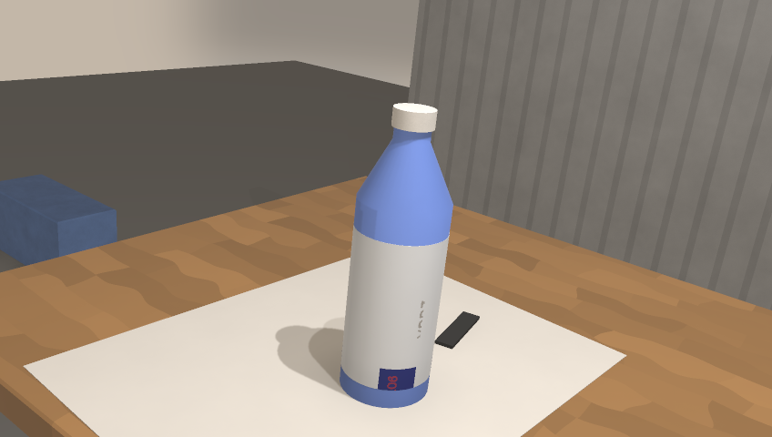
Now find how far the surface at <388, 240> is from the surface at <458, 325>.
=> ~7.8 inches
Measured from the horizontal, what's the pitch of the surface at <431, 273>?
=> ~90°
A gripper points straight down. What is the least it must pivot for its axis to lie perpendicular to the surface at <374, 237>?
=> ~89°
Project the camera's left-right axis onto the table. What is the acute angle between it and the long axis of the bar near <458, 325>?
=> ~63°
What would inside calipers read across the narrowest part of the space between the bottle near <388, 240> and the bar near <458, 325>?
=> ~1.8 inches
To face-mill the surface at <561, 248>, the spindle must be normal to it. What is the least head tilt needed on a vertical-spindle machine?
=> ~0°
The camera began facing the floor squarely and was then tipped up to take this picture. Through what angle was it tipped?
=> ~70°
